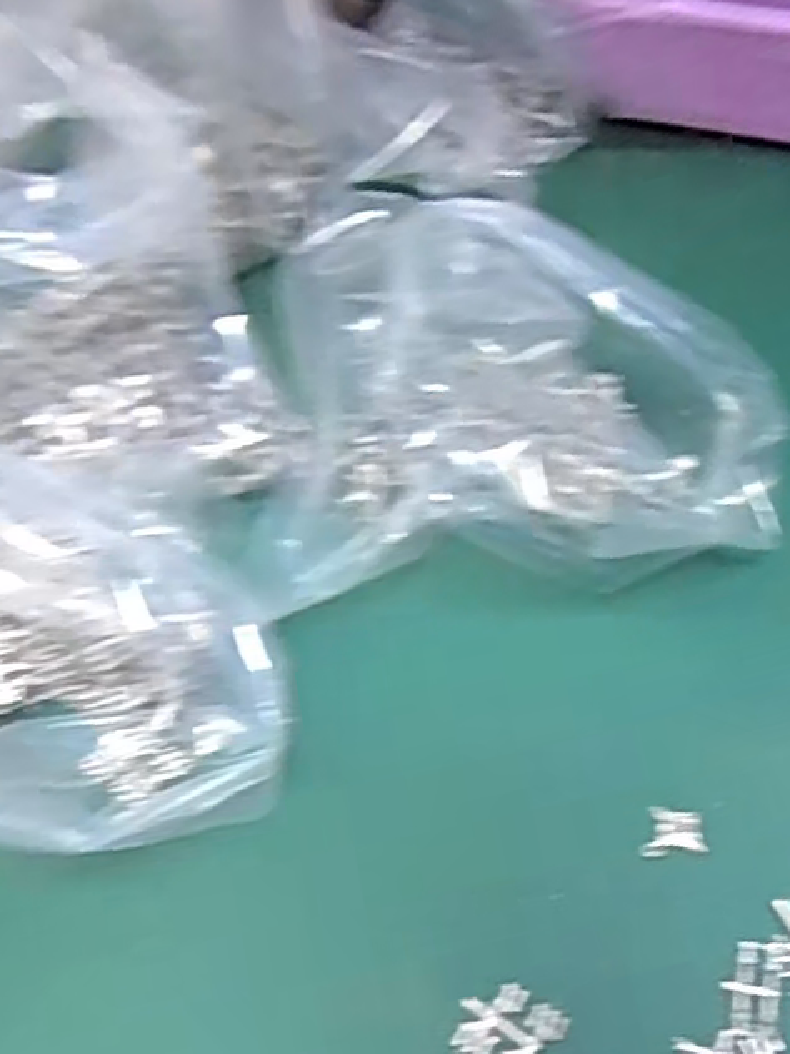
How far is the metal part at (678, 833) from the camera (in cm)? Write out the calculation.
Opposite edges: (639, 851), (709, 851)
Real span ≈ 2.4 cm
Apparent span = 709 − 639 = 70 px
Focal length ≈ 1140 px
Distance = focal length × real span / apparent span = 1140 × 2.4 / 70 = 39.1 cm
